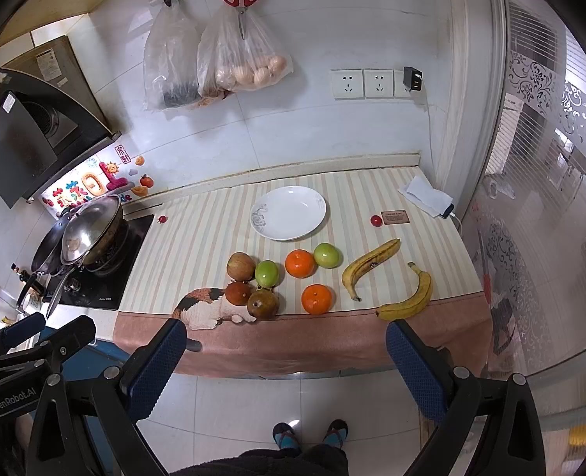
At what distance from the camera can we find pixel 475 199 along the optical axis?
0.605 m

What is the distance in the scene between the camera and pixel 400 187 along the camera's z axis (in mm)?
684

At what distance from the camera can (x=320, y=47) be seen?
0.474 m

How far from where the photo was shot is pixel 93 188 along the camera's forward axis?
771 mm

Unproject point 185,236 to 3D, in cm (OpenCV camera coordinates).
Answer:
(-33.9, -0.8, 70.7)

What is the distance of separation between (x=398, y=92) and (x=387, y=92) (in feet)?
0.109

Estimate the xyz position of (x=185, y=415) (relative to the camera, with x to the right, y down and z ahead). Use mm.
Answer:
(-597, 982, 970)

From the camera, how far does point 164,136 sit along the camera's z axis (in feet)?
2.146

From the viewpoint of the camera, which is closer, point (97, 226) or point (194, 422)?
point (97, 226)

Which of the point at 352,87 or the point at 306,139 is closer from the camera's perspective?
the point at 352,87

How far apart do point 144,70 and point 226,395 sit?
1398mm

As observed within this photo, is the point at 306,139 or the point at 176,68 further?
the point at 306,139

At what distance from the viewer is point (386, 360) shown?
0.465 m

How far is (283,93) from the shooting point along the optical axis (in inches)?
22.98

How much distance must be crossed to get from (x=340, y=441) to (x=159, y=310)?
37.46 inches

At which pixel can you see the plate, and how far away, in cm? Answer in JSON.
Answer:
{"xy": [288, 213], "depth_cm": 68.2}

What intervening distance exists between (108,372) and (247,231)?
617mm

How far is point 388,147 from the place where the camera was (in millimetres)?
717
